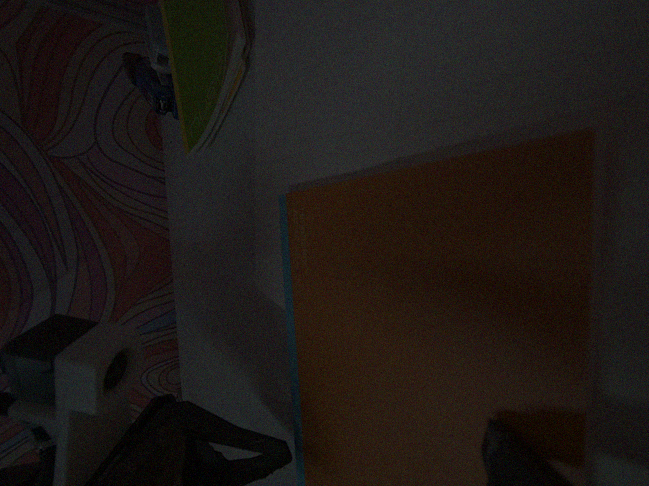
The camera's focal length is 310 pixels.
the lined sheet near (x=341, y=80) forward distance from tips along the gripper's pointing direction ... 10.6 centimetres
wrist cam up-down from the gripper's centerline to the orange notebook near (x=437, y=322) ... Up 1.9 centimetres
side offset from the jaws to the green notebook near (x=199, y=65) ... Left 13.5 centimetres
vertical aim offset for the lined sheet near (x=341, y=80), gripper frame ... Up 9.4 centimetres
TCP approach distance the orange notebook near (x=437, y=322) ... 3.0 centimetres
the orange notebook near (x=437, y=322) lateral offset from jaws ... Right 3.5 centimetres
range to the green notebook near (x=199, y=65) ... 29.7 centimetres
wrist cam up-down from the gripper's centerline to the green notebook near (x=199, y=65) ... Up 11.2 centimetres
